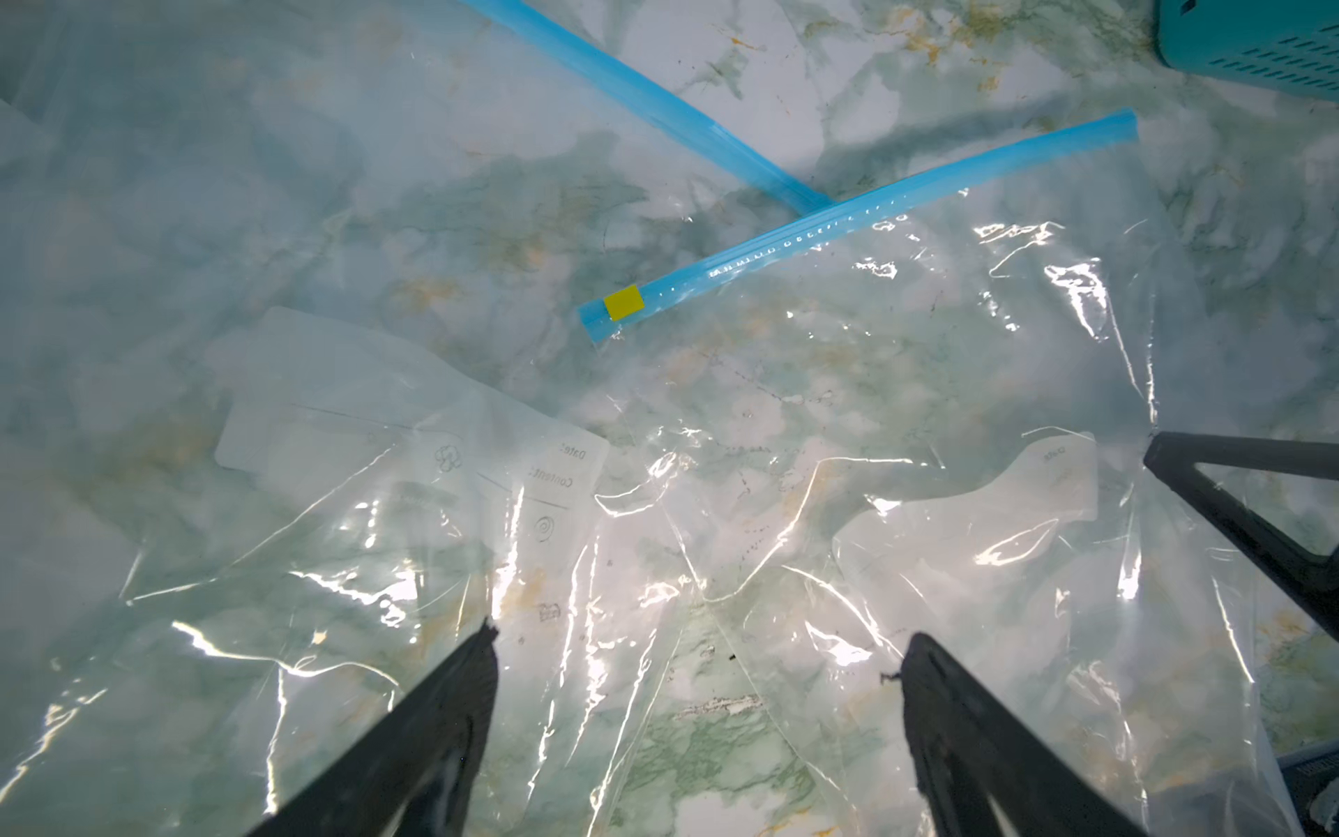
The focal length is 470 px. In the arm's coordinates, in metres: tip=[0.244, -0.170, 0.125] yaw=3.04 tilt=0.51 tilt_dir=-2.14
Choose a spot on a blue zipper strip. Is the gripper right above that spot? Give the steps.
Blue zipper strip: pixel (941, 181)
Where the gripper would land: (627, 509)
Offset right in the picture ≈ 0.156 m
Offset up in the picture ≈ 0.147 m
Picture right, in the arm's axes = (cos(yaw), sin(yaw)) = (cos(3.04), sin(3.04)) = (-0.995, 0.101)
Picture up, in the arm's axes = (-sin(yaw), cos(yaw)) = (-0.101, -0.995)
Move = offset right × picture right + offset up × picture up = 0.156 × (-0.995, 0.101) + 0.147 × (-0.101, -0.995) = (-0.170, -0.131) m
Goal = tip + move = (0.244, -0.170) + (-0.170, -0.131) = (0.074, -0.301) m
Distance to move = √((-0.170)² + (-0.131)²) = 0.215 m
Lined up (within 0.02 m)? 0.215 ≥ 0.02, so no
